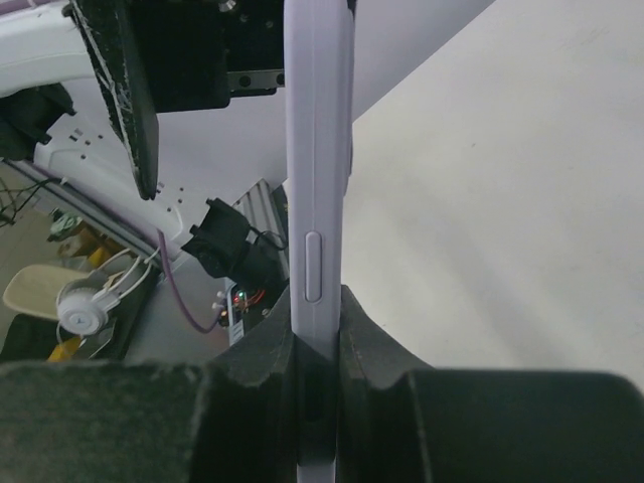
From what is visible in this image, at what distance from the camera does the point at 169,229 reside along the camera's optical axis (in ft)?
1.632

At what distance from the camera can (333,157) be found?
0.266 feet

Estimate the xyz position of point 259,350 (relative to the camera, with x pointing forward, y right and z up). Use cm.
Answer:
(8.5, -1.4, -2.2)

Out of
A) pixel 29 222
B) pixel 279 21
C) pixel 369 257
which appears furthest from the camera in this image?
pixel 29 222

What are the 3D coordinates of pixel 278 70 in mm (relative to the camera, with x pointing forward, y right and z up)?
(216, -25, 97)

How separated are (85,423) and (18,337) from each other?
2.861 m

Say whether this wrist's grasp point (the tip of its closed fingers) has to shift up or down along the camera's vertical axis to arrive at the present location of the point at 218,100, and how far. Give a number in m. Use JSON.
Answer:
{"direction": "up", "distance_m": 0.097}

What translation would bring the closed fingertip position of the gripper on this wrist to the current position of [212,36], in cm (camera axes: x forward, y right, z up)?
(4.2, -5.3, 12.1)

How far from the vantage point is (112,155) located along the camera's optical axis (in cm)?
45.1

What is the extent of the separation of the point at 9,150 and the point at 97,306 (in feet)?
1.552

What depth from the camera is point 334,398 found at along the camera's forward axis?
10.2 centimetres

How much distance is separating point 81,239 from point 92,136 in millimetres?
2553

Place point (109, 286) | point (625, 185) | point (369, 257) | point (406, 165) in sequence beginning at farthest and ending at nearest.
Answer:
point (109, 286)
point (406, 165)
point (369, 257)
point (625, 185)

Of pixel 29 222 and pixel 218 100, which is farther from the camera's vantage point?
pixel 29 222

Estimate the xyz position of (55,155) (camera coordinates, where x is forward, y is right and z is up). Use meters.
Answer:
(0.418, -0.287, 0.098)

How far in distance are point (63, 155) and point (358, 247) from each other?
35.9cm

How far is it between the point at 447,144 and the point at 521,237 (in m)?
0.209

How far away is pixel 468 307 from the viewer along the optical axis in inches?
14.71

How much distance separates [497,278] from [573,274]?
0.063 meters

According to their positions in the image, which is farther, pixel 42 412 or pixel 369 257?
pixel 369 257

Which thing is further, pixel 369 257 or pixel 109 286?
pixel 109 286

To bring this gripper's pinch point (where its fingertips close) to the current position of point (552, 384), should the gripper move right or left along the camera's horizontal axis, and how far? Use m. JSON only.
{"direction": "right", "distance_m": 0.021}

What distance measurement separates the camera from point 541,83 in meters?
0.498

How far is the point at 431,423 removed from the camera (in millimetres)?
31

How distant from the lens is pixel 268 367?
0.075 m

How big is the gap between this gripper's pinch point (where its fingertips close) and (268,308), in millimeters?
435

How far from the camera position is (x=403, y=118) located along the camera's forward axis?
0.656 m
